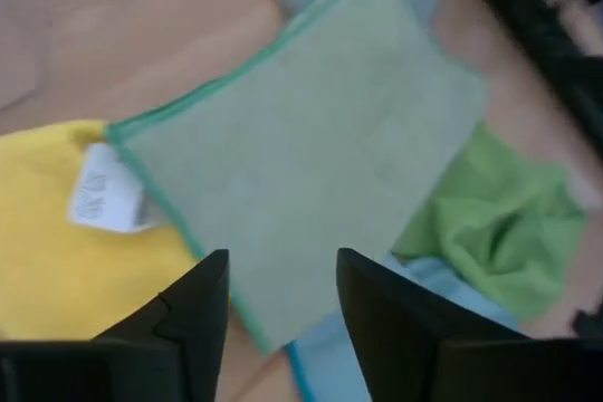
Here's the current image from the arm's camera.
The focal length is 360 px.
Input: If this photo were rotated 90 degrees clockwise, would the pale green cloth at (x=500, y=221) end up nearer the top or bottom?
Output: bottom
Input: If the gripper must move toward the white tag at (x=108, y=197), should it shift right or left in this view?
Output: left
